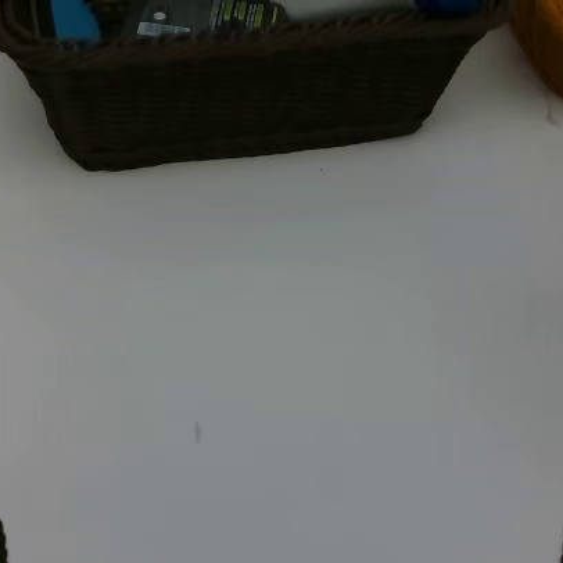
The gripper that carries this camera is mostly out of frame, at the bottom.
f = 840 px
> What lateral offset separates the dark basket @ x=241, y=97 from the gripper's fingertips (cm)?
1.2 cm left
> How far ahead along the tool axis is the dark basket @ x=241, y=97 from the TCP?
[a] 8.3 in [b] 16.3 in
[b] 16.3 in
